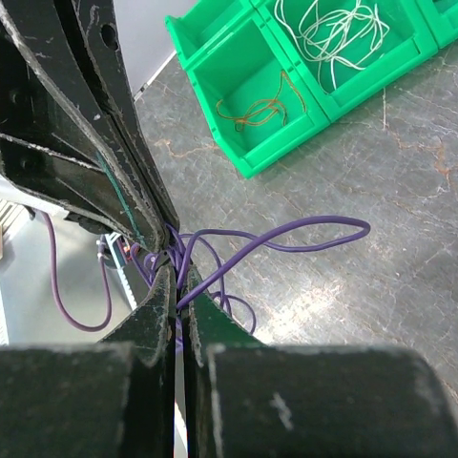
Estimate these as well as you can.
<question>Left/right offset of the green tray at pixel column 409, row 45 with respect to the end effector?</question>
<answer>Right 9.4 inches</answer>
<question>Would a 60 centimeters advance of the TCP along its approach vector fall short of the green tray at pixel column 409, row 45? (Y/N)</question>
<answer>N</answer>
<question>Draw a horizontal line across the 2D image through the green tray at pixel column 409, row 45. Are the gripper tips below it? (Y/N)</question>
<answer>Y</answer>
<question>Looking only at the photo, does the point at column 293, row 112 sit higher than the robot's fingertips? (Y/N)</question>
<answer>Y</answer>
